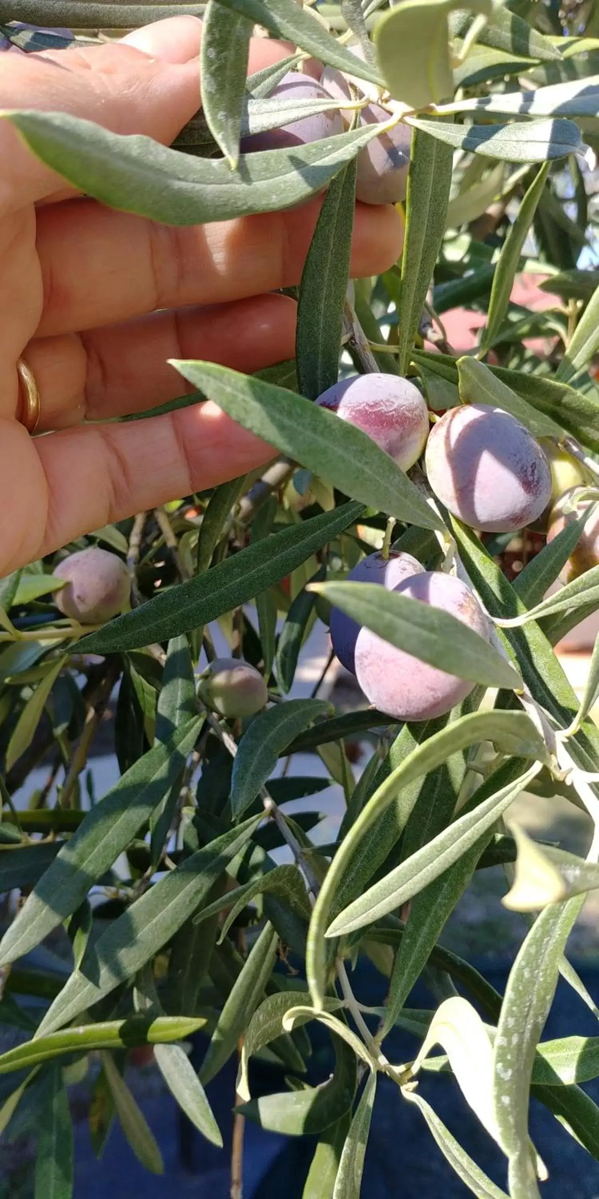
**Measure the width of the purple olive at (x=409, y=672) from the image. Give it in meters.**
Around 0.019 metres.

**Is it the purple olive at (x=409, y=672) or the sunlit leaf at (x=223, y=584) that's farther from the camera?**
The sunlit leaf.

